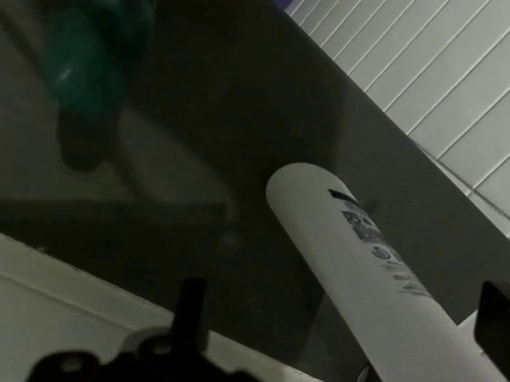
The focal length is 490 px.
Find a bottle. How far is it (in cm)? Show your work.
Location: (360, 269)
Endpoints: (357, 341), (423, 285)
Apparent span = √((423 − 357)² + (341 − 285)²) = 87 px
Actual span ≈ 4.4 cm
Depth = focal length × actual span / apparent span = 490 × 4.4 / 87 = 24.8 cm
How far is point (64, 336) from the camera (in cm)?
30.0
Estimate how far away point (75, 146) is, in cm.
29.6
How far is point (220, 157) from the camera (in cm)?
32.5
